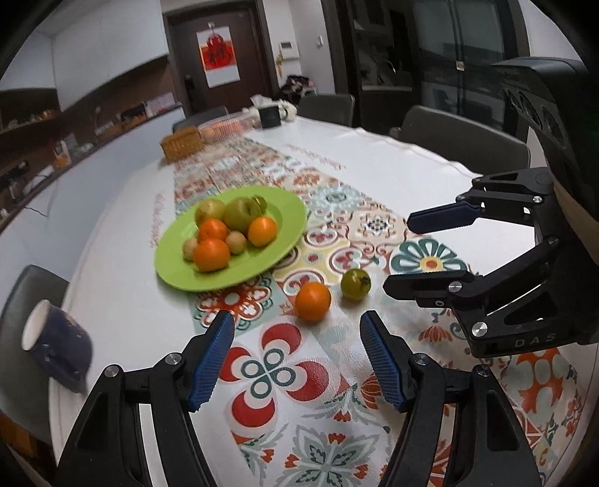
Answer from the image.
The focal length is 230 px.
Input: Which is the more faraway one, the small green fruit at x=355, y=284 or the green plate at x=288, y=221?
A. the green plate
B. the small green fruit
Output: A. the green plate
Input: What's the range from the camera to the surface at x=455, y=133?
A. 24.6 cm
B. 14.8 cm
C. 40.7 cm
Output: C. 40.7 cm
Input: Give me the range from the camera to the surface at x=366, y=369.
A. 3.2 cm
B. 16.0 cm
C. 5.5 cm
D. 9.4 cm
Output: B. 16.0 cm
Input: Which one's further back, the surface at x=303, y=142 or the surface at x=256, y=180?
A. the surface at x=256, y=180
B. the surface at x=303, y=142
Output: B. the surface at x=303, y=142
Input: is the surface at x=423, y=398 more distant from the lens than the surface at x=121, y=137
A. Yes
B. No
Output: B. No
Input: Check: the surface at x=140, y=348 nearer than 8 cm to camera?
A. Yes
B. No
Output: B. No
